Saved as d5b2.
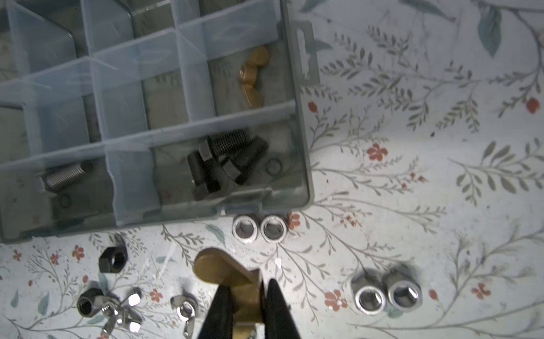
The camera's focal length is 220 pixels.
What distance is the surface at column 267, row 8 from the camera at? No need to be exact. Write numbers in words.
six inches
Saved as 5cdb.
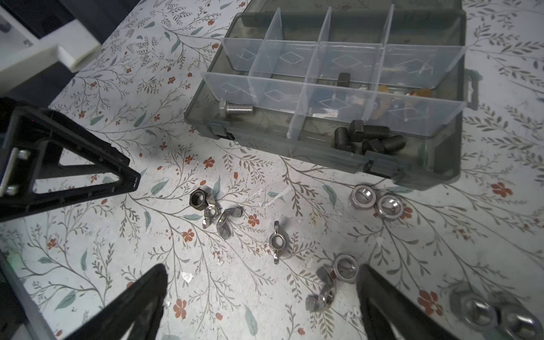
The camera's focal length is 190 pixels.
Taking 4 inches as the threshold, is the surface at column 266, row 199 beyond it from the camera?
yes
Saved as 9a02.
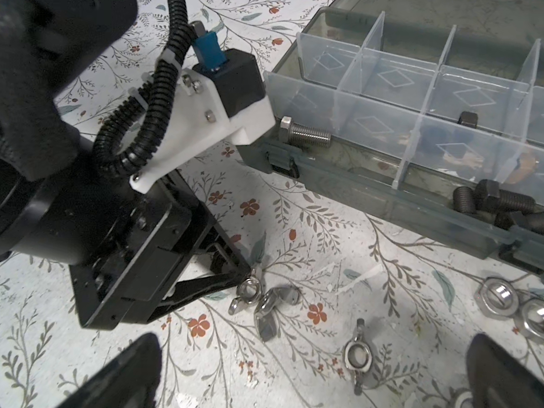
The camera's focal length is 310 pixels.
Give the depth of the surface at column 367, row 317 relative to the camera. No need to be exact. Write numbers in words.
nine inches
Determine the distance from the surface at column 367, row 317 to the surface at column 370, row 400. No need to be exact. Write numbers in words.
two inches
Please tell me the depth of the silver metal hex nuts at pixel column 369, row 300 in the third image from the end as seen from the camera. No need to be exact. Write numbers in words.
eight inches
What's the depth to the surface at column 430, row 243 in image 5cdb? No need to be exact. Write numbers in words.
seven inches
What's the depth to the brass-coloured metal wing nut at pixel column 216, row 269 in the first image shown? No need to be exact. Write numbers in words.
three inches
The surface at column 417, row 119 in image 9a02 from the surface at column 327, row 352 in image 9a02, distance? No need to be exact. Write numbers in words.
seven inches
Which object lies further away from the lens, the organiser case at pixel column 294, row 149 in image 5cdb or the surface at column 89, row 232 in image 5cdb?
the surface at column 89, row 232 in image 5cdb
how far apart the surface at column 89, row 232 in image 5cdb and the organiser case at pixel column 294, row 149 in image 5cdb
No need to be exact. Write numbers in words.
thirteen inches
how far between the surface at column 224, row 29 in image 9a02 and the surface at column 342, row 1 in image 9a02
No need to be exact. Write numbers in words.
seven inches
